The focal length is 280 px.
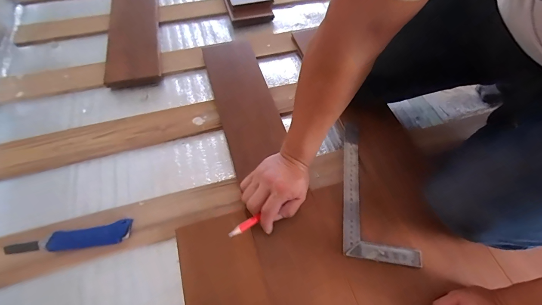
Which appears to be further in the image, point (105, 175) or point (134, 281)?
point (105, 175)

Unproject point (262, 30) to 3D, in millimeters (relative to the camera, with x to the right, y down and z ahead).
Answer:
(-24, -354, 814)

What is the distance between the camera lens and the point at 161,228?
492mm

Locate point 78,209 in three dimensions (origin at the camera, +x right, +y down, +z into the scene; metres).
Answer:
(-0.364, 0.107, 0.530)

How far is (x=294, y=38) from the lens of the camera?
78.6 centimetres

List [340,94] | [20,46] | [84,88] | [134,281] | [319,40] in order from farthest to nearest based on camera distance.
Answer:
[20,46] → [84,88] → [134,281] → [340,94] → [319,40]

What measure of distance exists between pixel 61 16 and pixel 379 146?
3.374 ft

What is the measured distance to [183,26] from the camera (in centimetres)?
81.3

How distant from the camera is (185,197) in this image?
20.55 inches

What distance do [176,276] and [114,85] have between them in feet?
1.531

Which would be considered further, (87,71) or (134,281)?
(87,71)

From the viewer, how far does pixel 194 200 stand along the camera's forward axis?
519mm

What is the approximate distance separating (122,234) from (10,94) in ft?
1.573

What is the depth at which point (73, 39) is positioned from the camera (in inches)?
30.37

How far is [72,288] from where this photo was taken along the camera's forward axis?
0.444m

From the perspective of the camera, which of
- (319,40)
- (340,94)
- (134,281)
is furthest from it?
(134,281)

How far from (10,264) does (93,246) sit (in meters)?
0.128

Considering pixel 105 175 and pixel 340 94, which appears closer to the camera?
pixel 340 94

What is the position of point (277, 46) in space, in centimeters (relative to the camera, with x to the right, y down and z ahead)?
(1.7, -29.0, 77.0)

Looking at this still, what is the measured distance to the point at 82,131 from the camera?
59.9 cm

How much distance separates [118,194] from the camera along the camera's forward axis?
0.535 metres

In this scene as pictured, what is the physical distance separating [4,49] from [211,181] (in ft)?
2.242

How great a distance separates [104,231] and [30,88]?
1.465ft
